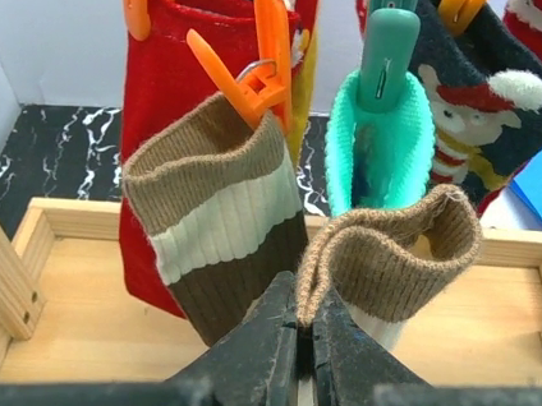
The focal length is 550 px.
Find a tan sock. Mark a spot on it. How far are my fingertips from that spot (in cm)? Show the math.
Where the fingertips would meet: pixel (304, 289), depth ~ 14.9 cm
Tan sock: pixel (395, 258), depth ~ 12.2 cm
Forward = object depth - fingertip depth = 12.2 - 14.9 = -2.7 cm
Right of the fingertips ~ 2.0 cm
Down from the fingertips ~ -1.0 cm
Distance = sqrt(forward**2 + right**2 + down**2) = sqrt((-2.7)**2 + 2.0**2 + (-1.0)**2) = 3.5 cm
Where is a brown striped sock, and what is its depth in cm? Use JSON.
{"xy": [216, 211], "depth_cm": 15.2}
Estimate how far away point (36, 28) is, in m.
0.68
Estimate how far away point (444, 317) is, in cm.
57.0
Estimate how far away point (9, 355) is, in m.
0.51
